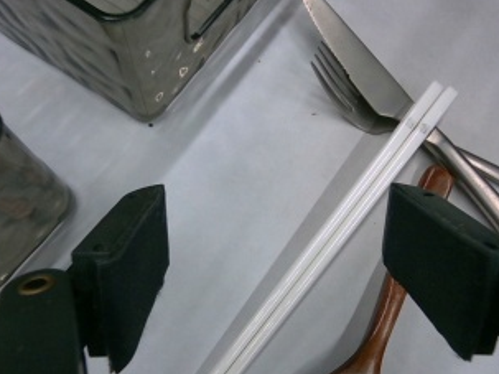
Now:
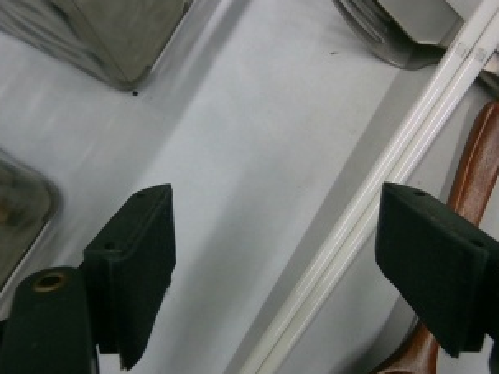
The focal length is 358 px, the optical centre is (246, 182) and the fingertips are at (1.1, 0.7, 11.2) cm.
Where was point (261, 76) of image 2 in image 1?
[254, 124]
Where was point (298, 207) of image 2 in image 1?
[276, 232]
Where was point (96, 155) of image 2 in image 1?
[111, 171]
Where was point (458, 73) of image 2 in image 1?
[407, 139]
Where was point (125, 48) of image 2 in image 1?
[153, 88]
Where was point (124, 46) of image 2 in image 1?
[152, 87]
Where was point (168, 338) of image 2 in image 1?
[152, 339]
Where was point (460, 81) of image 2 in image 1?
[408, 146]
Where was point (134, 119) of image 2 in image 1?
[147, 145]
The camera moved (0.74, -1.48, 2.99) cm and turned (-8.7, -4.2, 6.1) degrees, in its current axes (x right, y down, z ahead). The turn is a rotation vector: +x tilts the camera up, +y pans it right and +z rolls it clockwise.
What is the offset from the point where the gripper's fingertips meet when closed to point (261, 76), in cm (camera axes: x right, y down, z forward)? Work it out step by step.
Match in image 1: (254, 124)
Lens distortion: small
Corrected for the turn = (254, 124) rotated by (8.7, 4.2, -6.1) degrees = (272, 64)
Disparity in y = 64 - 76 = -12 px
Pixels from centre = 64 - 182 = -118 px
Depth = (focal length * move down - pixels from centre * move ahead) / disparity = (358 * (-1.48) - (-118) * 2.99) / (-12) = (-529.84 - (-352.82)) / (-12) = -177.02 / (-12) = 14.8 cm
Right of the camera = (x - centre x) * depth / focal length = (261 - 246) * 14.8 / 358 = 0.6 cm
Down from the camera = (y - centre y) * depth / focal length = (76 - 182) * 14.8 / 358 = -4.4 cm
Offset = (right, down, depth) - fingertips = (0.6, -4.4, 14.8) - (1.1, 0.7, 11.2) = (-0.5, -5.1, 3.6) cm
If I closed now, would that point be between the fingertips? no
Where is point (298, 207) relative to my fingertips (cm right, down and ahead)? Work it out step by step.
Match in image 1: (276, 232)
Lens distortion: small
Corrected for the turn = (276, 232) rotated by (8.7, 4.2, -6.1) degrees = (305, 173)
Disparity in y = 173 - 207 = -34 px
Pixels from centre = 173 - 182 = -9 px
Depth = (focal length * move down - pixels from centre * move ahead) / disparity = (358 * (-1.48) - (-9) * 2.99) / (-34) = (-529.84 - (-26.91)) / (-34) = -502.93 / (-34) = 14.8 cm
Right of the camera = (x - centre x) * depth / focal length = (298 - 246) * 14.8 / 358 = 2.1 cm
Down from the camera = (y - centre y) * depth / focal length = (207 - 182) * 14.8 / 358 = 1.0 cm
Offset = (right, down, depth) - fingertips = (2.1, 1.0, 14.8) - (1.1, 0.7, 11.2) = (1.0, 0.3, 3.6) cm
If I closed now, would that point be between the fingertips? no
